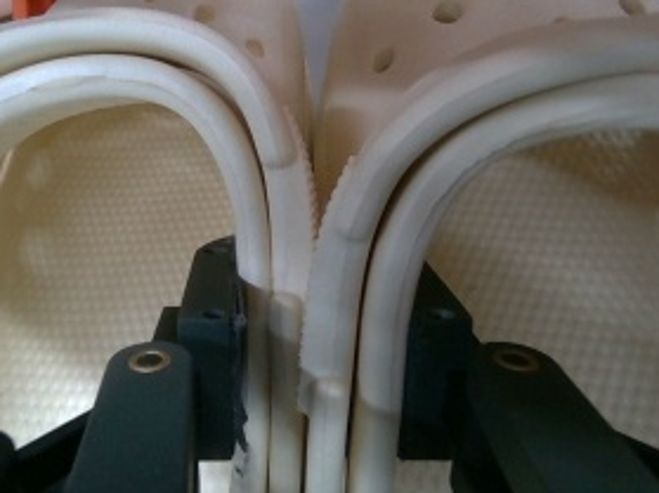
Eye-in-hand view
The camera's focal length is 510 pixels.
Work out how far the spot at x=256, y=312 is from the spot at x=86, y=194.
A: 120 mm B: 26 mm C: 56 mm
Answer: A
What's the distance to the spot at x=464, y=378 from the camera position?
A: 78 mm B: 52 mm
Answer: A
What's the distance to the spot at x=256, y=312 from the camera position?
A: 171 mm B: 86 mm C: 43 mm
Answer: B
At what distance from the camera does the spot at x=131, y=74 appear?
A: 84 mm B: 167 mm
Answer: A
